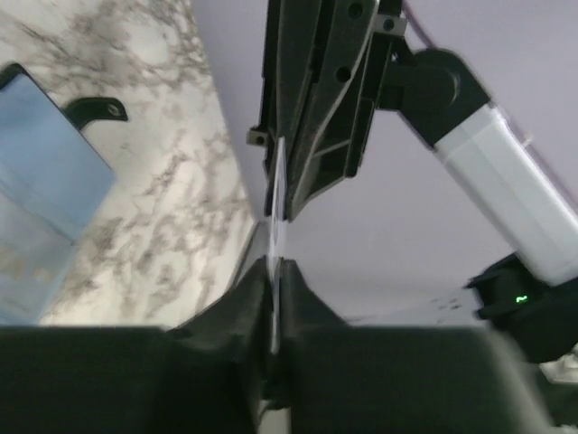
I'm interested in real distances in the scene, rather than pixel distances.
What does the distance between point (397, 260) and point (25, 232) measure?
0.63 metres

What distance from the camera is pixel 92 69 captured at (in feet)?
0.96

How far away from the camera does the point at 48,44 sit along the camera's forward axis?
0.25 meters

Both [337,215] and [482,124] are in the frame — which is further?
[337,215]

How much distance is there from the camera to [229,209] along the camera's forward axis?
0.56m

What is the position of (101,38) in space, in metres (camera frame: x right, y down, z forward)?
(-0.167, -0.160, 0.307)

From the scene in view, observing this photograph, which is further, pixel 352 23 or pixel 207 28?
pixel 207 28

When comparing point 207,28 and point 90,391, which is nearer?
point 90,391

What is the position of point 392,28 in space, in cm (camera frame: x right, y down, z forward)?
(5.7, -10.9, 19.9)

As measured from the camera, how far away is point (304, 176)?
0.579 feet

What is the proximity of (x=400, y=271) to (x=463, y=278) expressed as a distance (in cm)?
12.8

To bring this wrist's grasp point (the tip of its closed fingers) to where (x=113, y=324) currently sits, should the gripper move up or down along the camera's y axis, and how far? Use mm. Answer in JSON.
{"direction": "down", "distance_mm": 68}

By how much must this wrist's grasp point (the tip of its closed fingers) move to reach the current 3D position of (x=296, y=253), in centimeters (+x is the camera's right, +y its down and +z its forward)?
(1.6, 4.8, 59.1)

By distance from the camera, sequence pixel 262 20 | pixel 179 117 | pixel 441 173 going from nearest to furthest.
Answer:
pixel 179 117
pixel 262 20
pixel 441 173

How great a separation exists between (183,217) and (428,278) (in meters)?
0.53

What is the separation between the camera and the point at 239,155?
23.94 inches

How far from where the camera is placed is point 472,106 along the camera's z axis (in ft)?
0.86

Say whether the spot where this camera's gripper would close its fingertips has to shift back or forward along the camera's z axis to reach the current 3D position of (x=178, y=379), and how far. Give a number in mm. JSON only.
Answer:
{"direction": "back", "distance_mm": 111}

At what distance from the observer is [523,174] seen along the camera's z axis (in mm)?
284

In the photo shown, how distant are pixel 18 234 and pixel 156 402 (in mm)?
232

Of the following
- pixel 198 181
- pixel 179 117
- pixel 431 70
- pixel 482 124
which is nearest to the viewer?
pixel 431 70

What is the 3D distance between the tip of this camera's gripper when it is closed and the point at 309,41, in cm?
12.0

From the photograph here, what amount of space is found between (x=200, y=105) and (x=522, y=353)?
18.66 inches

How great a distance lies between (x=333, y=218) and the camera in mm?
677

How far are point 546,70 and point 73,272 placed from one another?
0.60 meters

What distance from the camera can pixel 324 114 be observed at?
17.6 cm

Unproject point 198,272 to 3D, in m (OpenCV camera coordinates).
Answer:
(-0.118, 0.064, 0.443)
